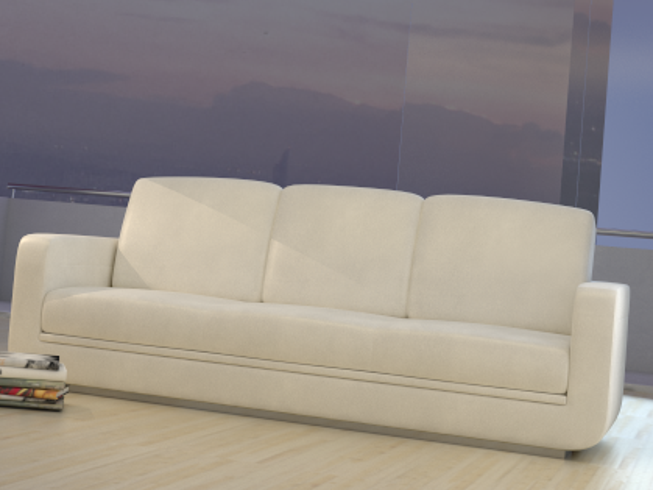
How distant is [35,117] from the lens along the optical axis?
1242 centimetres

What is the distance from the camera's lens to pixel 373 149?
45.5ft

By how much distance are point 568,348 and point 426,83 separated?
358cm

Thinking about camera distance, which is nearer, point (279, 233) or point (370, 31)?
point (279, 233)

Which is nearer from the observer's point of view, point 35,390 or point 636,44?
point 35,390

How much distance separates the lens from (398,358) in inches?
185

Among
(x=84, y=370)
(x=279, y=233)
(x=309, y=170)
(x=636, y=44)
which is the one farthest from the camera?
(x=309, y=170)

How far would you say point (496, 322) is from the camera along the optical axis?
16.9ft

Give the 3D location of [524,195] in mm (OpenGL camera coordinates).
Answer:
(1085, 276, -7775)

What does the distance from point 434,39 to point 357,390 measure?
11.9ft

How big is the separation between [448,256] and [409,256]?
16cm

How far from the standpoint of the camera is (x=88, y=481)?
3.31 meters

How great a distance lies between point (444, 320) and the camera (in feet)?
17.1

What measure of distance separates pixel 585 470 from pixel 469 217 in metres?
1.25

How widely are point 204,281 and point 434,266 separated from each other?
906 mm

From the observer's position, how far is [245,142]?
523 inches

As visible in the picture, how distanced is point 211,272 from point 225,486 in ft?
6.85

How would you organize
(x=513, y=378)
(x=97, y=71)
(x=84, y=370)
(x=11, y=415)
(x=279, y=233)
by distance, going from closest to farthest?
(x=11, y=415) < (x=513, y=378) < (x=84, y=370) < (x=279, y=233) < (x=97, y=71)

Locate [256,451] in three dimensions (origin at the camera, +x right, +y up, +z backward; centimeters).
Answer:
(-21, -60, -406)

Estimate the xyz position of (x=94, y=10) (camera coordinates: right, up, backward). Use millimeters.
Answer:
(-2153, 2179, -12626)

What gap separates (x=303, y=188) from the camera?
5.53 meters

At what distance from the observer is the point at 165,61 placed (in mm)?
12930

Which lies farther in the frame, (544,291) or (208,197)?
(208,197)
